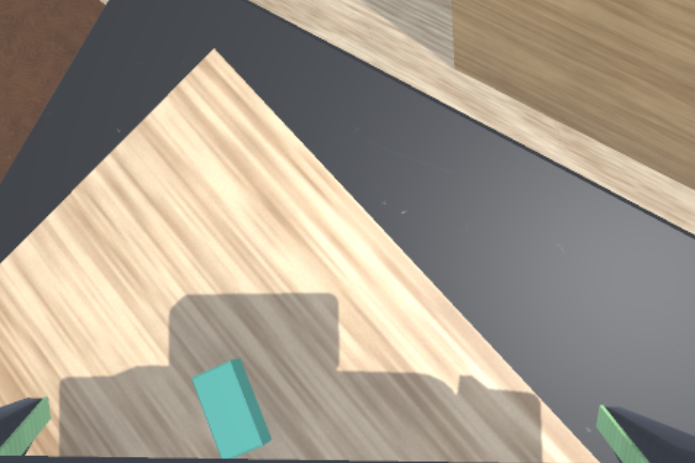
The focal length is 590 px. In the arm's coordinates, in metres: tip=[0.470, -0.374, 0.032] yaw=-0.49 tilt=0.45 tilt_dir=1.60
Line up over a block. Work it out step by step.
Block: pixel (231, 409)
Spot straight below the gripper: (390, 360)
Offset right in the picture ≈ -0.058 m
Offset up in the picture ≈ -0.019 m
Picture right, in the arm's axes = (cos(yaw), sin(yaw)) = (cos(-0.49), sin(-0.49)) = (0.882, -0.471)
Picture up, in the arm's axes = (-sin(yaw), cos(yaw)) = (0.471, 0.882)
Move = offset right × picture right + offset up × picture up = -0.058 × (0.882, -0.471) + (-0.019) × (0.471, 0.882) = (-0.060, 0.011) m
Target = tip + move = (0.470, -0.374) + (-0.060, 0.011) = (0.410, -0.363) m
Distance to move = √((-0.060)² + 0.011²) = 0.061 m
Lined up to begin with (within 0.02 m)? 0.061 ≥ 0.02, so no
